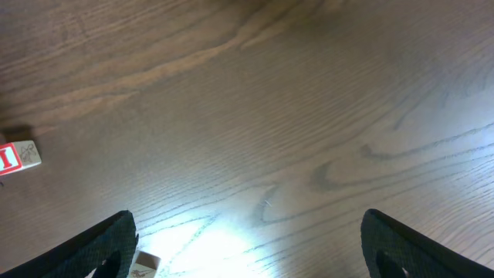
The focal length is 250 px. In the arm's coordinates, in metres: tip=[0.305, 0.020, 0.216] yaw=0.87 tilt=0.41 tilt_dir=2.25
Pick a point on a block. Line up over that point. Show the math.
Block: at (19, 154)
Spot straight below the gripper: (230, 161)
Offset right in the picture ≈ -0.231 m
Offset up in the picture ≈ 0.010 m
Picture right, in the arm's axes = (cos(yaw), sin(yaw)) = (cos(0.87), sin(0.87)) = (0.645, 0.764)
Picture up, in the arm's axes = (-sin(yaw), cos(yaw)) = (-0.764, 0.645)
Move = offset right * picture right + offset up * picture up = -0.231 * (0.645, 0.764) + 0.010 * (-0.764, 0.645) = (-0.157, -0.170) m
New position = tip + move = (0.305, 0.020) + (-0.157, -0.170) = (0.148, -0.150) m
Length of the move = sqrt((-0.157)^2 + (-0.170)^2) = 0.231 m
Already lined up (within 0.02 m)? 0.231 >= 0.02, so no
